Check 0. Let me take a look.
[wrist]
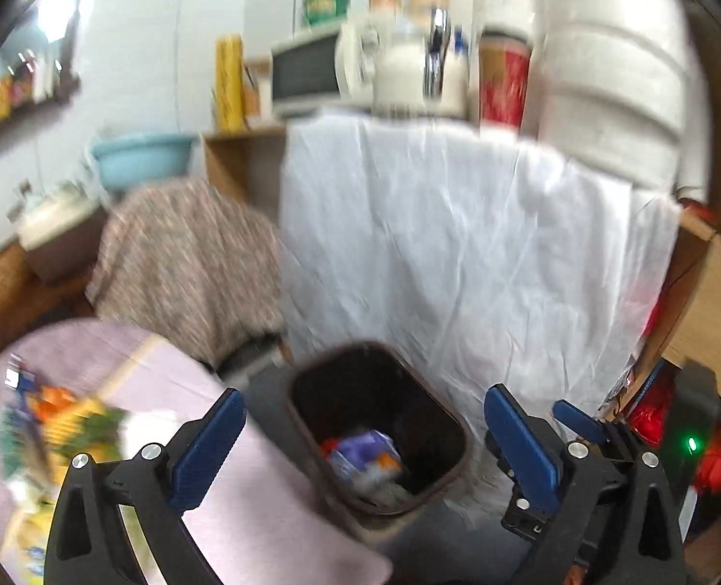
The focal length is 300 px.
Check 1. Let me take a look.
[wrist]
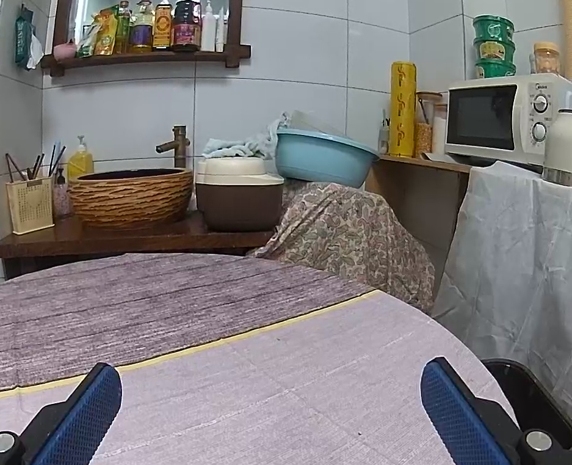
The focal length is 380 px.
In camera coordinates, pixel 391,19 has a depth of 1.385 meters.
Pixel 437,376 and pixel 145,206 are 0.928 meters apart.
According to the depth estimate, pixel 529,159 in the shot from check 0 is 0.307 meters from the camera.
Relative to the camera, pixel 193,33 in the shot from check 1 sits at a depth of 1.119 meters.
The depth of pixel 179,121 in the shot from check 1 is 1.282 meters.
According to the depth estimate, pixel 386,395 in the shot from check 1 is 0.337 meters from the camera.
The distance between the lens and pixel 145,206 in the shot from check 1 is 0.924 meters.
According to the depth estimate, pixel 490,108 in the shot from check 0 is 0.345 meters from the camera.
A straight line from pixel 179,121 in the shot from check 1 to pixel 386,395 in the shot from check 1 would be 1.202 meters long.
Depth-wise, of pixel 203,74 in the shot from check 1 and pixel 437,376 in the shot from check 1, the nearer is pixel 437,376 in the shot from check 1.
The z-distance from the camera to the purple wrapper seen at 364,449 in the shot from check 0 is 0.586 meters.
